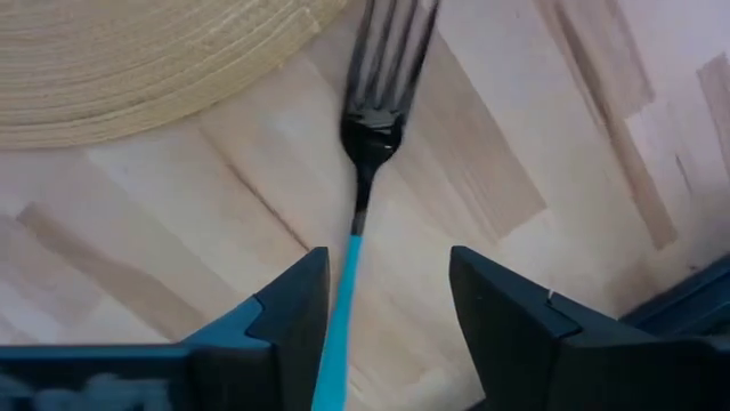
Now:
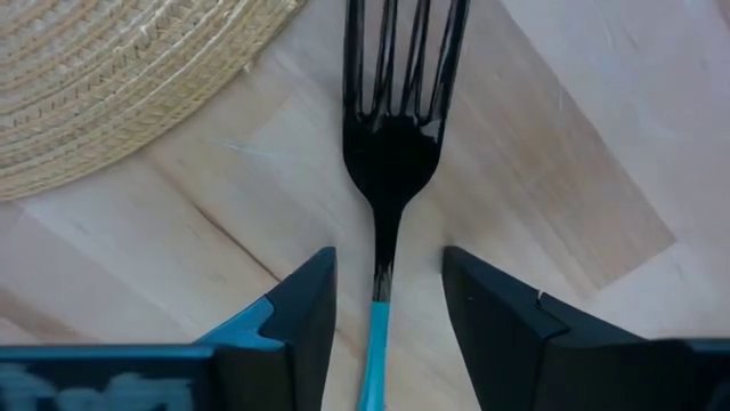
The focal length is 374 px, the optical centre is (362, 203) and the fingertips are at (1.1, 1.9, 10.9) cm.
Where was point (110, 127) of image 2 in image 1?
[173, 96]
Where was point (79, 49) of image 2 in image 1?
[159, 39]
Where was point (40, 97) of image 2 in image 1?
[123, 69]
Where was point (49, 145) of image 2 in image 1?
[121, 105]
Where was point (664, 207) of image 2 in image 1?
[539, 183]
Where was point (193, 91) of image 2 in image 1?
[240, 77]
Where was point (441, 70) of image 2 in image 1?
[408, 81]
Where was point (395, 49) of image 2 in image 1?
[381, 64]
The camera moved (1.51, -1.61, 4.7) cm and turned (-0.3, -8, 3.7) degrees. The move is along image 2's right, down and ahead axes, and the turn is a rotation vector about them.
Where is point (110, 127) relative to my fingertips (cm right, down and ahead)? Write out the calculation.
Same point in image 1: (173, 96)
Lens distortion: small
Corrected for the turn = (173, 96) rotated by (0.3, 8, -3.7) degrees = (228, 110)
Shift in x = 228 − 110 = 118 px
Pixels from centre = 228 − 362 = -134 px
Depth = (focal length × move right − pixels from centre × move ahead) ÷ shift = (374 × 1.51 − (-134) × 4.7) ÷ 118 = (564.74 − (-629.8)) ÷ 118 = 1194.54 ÷ 118 = 10.1 cm
Right of the camera = (x − centre x) × depth ÷ focal length = (110 − 362) × 10.1 ÷ 374 = -6.8 cm
Down from the camera = (y − centre y) × depth ÷ focal length = (127 − 203) × 10.1 ÷ 374 = -2.1 cm
Offset = (right, down, depth) − fingertips = (-6.8, -2.1, 10.1) − (1.1, 1.9, 10.9) = (-7.9, -4.0, -0.8) cm
Between the fingers? no
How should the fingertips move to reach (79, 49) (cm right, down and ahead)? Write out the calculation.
Same point in image 1: (159, 39)
Lens distortion: small
Corrected for the turn = (159, 39) rotated by (0.3, 8, -3.7) degrees = (213, 58)
Shift in x = 213 − 79 = 134 px
Pixels from centre = 213 − 362 = -149 px
Depth = (focal length × move right − pixels from centre × move ahead) ÷ shift = (374 × 1.51 − (-149) × 4.7) ÷ 134 = (564.74 − (-700.3)) ÷ 134 = 1265.04 ÷ 134 = 9.4 cm
Right of the camera = (x − centre x) × depth ÷ focal length = (79 − 362) × 9.4 ÷ 374 = -7.1 cm
Down from the camera = (y − centre y) × depth ÷ focal length = (49 − 203) × 9.4 ÷ 374 = -3.9 cm
Offset = (right, down, depth) − fingertips = (-7.1, -3.9, 9.4) − (1.1, 1.9, 10.9) = (-8.2, -5.8, -1.5) cm
Between the fingers? no
